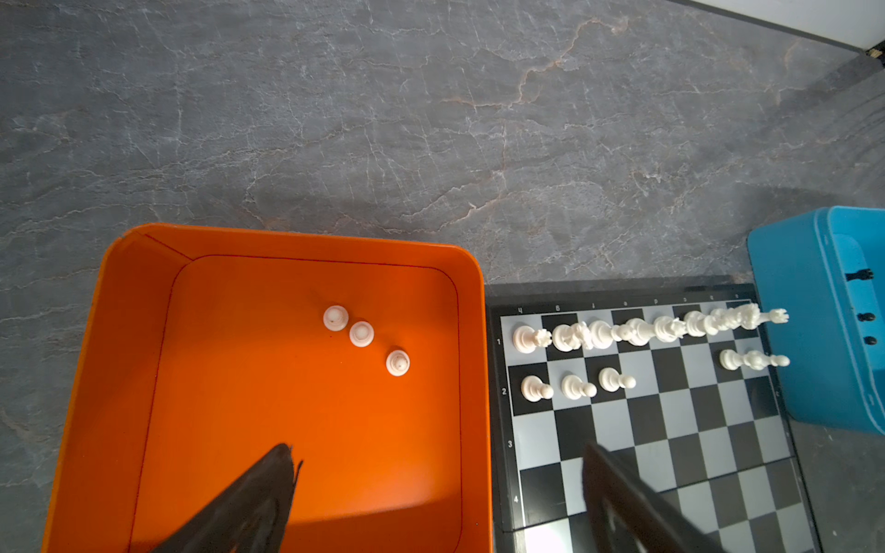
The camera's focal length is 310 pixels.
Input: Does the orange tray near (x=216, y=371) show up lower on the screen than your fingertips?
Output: no
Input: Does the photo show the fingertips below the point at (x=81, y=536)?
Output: no
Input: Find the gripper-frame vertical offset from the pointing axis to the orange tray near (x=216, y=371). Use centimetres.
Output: down 4.1
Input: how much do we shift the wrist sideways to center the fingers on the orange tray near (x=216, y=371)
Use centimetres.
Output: left 13.2
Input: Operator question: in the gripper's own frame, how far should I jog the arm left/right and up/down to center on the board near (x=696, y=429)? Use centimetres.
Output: right 20.6 and down 12.0
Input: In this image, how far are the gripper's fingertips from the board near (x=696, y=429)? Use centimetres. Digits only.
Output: 26.0
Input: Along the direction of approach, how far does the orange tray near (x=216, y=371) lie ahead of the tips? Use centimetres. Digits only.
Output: 8.4
